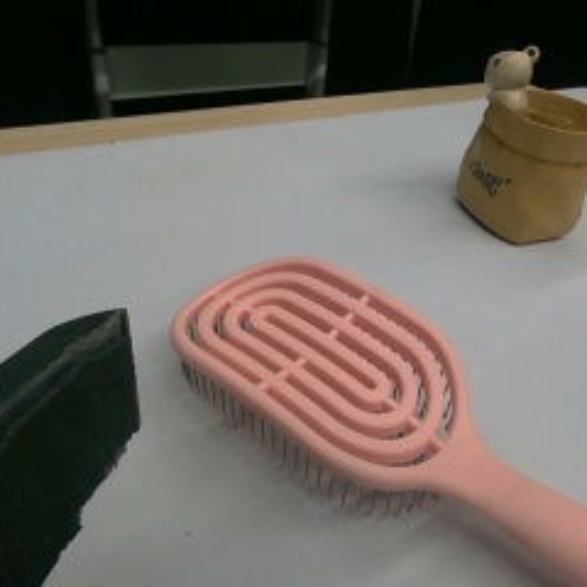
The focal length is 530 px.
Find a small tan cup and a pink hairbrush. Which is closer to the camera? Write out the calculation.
Small tan cup: at (536, 152), depth ≈ 30.4 cm
Pink hairbrush: at (326, 365), depth ≈ 18.6 cm
Compare the depths: 18.6 < 30.4
Closer: pink hairbrush
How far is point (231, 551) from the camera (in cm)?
16.6
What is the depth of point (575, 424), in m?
0.229
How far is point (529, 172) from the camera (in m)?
0.311
